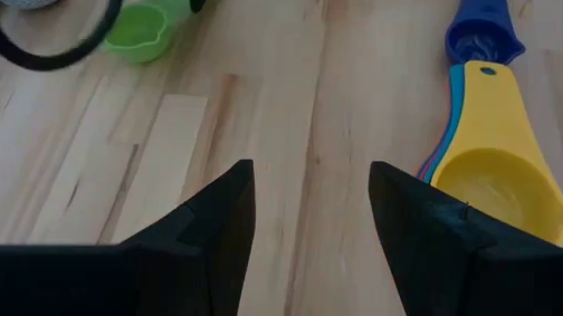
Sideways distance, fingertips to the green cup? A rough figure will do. left 0.15 metres
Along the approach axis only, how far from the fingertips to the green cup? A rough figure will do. approximately 0.26 metres
